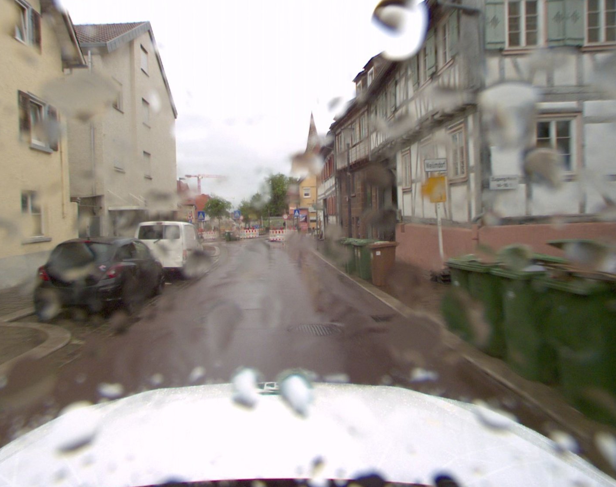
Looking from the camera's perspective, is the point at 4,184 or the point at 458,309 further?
the point at 4,184

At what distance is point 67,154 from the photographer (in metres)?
16.2

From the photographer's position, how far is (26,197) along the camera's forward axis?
11565 mm

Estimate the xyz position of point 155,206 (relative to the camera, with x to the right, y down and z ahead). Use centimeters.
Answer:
(-898, -214, 2366)

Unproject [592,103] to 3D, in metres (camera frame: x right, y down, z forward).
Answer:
(6.11, -3.02, 9.63)

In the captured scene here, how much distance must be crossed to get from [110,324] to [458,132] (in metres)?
9.09

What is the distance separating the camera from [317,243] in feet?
108

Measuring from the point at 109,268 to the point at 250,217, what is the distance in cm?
6465

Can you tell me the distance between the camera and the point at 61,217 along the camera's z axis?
13.3 meters

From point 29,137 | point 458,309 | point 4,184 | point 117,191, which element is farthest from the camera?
point 117,191

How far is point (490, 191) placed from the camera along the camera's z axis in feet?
32.3

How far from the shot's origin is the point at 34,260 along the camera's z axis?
461 inches

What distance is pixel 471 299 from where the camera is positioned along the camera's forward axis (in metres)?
5.30

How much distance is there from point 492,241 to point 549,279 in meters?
6.38

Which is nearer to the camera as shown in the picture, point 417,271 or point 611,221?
point 611,221

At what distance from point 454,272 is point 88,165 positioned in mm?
16003

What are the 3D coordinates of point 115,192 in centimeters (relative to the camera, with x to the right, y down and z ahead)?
(-867, -226, 1793)

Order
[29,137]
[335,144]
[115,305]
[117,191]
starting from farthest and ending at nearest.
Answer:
[335,144]
[117,191]
[29,137]
[115,305]

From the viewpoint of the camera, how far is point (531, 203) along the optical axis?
9.79m

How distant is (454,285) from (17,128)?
11.8 m

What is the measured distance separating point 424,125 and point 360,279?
15.8ft

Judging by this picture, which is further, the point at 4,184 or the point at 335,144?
the point at 335,144

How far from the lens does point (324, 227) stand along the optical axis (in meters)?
37.5
